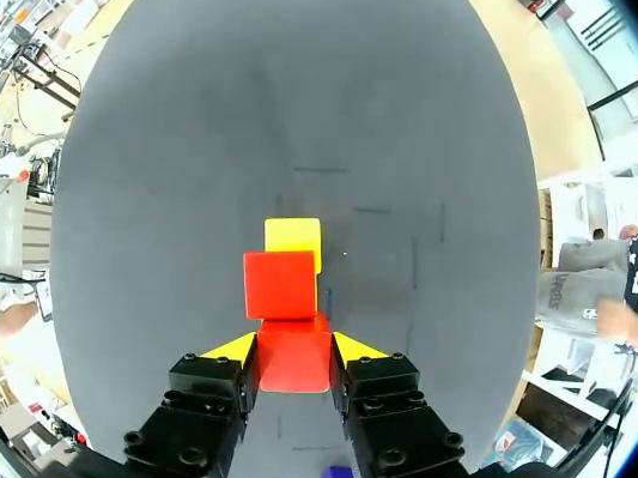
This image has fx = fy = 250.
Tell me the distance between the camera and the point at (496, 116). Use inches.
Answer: 9.7 inches.
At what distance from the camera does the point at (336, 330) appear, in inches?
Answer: 8.8 inches.
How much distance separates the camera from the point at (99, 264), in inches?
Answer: 8.1 inches.
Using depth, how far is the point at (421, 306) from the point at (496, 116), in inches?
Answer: 10.5 inches.
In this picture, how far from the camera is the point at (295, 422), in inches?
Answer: 8.5 inches.
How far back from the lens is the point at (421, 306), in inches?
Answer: 9.1 inches.
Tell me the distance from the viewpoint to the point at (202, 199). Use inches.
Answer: 8.6 inches.
